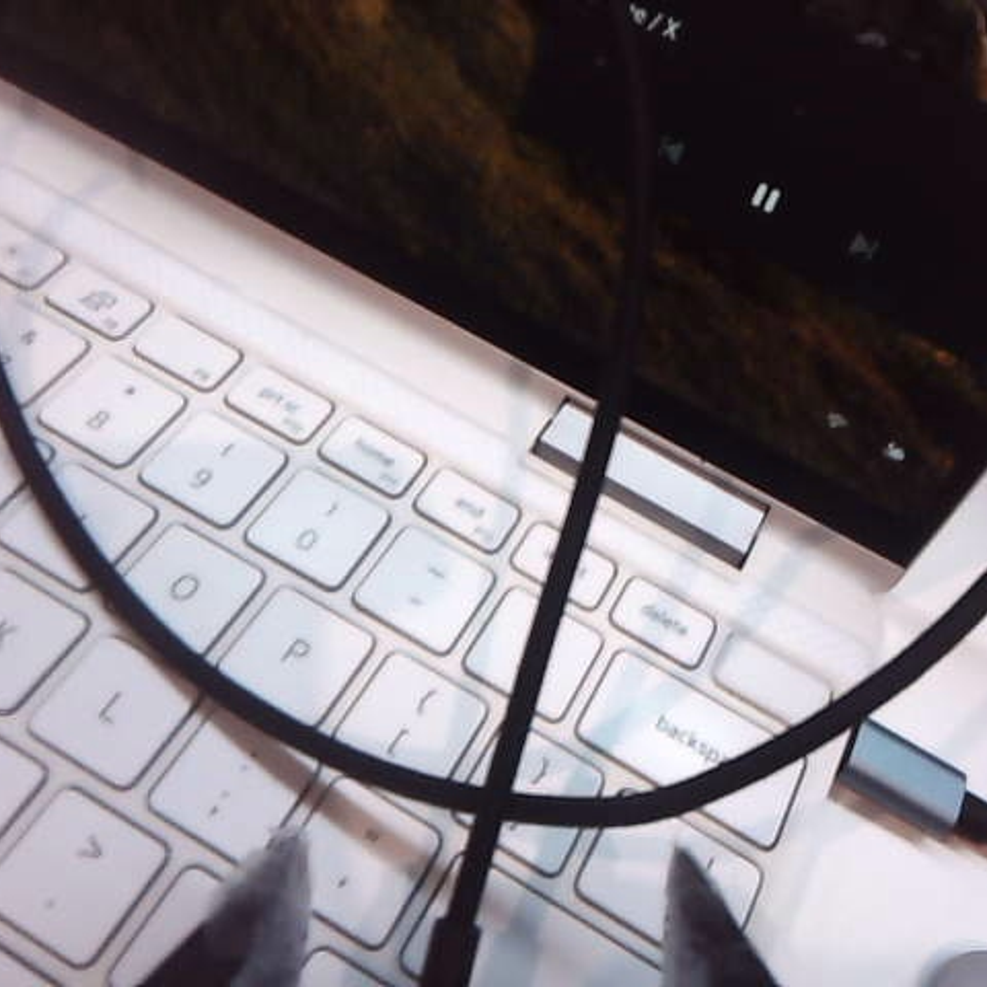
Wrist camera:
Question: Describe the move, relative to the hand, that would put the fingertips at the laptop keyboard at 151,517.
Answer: 5.5 centimetres to the left; 0.6 centimetres up; 5.3 centimetres forward

